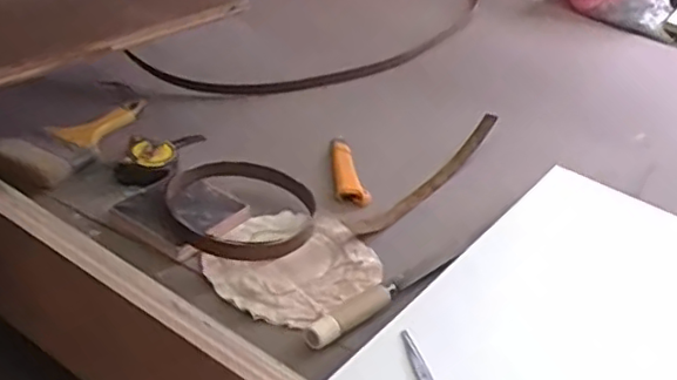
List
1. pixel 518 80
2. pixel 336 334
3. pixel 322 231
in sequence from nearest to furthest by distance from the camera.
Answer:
pixel 336 334
pixel 322 231
pixel 518 80

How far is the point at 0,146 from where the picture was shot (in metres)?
0.879

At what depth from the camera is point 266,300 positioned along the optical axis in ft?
2.369

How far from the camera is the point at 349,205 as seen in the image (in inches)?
35.29

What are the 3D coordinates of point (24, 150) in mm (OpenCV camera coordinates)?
(-382, -47, 881)

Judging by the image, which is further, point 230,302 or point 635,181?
point 635,181

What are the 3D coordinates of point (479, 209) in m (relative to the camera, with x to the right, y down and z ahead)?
(0.182, 0.025, 0.888)

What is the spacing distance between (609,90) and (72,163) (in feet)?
2.682

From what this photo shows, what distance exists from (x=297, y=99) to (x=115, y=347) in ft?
1.534

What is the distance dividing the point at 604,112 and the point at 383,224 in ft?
1.467

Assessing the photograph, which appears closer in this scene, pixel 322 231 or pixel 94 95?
pixel 322 231

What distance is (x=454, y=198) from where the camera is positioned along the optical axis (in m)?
0.922

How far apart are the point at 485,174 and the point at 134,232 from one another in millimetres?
470

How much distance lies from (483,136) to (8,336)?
68.7cm

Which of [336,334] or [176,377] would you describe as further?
[176,377]

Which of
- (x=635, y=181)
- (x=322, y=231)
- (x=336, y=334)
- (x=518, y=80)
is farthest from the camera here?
(x=518, y=80)

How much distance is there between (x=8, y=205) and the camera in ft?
2.576

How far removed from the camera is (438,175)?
96.7 centimetres

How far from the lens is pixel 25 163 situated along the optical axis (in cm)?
86.5

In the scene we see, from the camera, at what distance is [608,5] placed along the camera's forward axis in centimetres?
159.9

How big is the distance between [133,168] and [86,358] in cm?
24.4

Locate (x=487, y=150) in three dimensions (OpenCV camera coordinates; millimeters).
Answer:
(218, -57, 1008)

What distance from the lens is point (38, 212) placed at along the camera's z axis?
78.2cm
